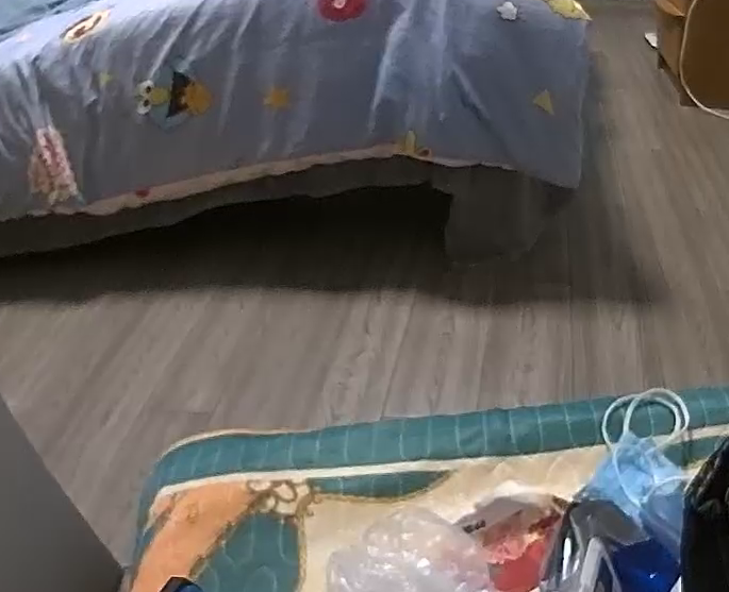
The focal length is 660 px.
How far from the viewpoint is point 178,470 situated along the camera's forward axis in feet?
1.49

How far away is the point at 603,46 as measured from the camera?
7.570 feet

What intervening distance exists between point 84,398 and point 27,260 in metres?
0.64

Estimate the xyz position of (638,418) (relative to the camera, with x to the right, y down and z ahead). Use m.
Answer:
(0.181, 0.079, 0.403)

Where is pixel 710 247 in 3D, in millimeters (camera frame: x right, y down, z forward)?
(591, -101, 1023)

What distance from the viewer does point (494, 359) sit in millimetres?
862

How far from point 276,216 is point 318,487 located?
3.171ft

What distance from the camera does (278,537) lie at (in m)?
0.39

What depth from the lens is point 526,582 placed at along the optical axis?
31.7 cm

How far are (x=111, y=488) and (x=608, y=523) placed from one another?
68.3cm

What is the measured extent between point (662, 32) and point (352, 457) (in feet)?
6.42

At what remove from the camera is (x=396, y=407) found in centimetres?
81.4

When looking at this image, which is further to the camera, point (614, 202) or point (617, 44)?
point (617, 44)

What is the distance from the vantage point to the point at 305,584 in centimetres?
36.3

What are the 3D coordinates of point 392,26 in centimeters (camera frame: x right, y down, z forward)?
(2.7, -39.5, 89.9)

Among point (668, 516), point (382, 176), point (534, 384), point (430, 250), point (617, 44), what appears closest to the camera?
point (668, 516)

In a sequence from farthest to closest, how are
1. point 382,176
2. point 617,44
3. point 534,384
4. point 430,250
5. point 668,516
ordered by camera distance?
point 617,44 > point 430,250 > point 382,176 > point 534,384 > point 668,516

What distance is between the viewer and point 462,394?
81.4 centimetres

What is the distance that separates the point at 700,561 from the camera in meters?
0.24

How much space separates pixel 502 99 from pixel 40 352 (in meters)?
0.88

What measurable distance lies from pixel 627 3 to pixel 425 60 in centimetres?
268.8

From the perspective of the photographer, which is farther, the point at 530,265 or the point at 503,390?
the point at 530,265
